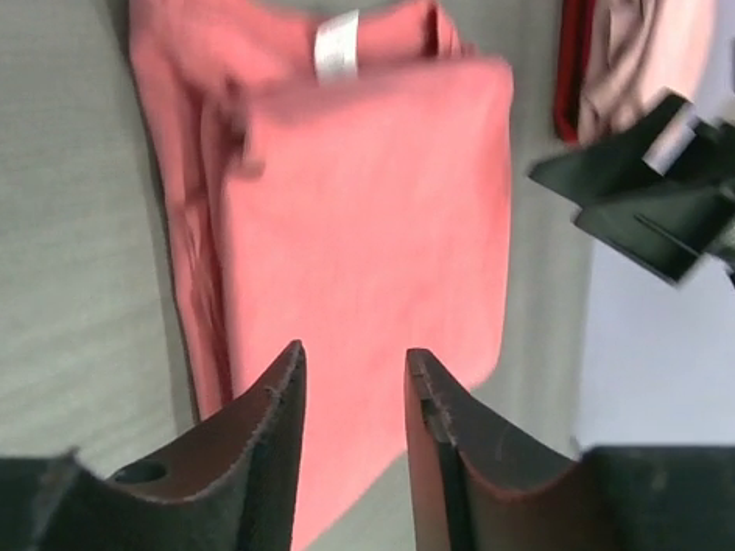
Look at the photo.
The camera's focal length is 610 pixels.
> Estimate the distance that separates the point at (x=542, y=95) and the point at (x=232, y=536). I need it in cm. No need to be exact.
Estimated: 55 cm.
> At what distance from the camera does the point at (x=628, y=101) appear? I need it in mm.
Around 542 mm.
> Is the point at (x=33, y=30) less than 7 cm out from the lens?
no
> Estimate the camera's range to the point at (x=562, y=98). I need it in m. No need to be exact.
Close to 0.57 m.
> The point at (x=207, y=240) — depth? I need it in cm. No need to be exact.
22 cm or so.
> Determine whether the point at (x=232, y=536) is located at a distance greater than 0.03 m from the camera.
yes
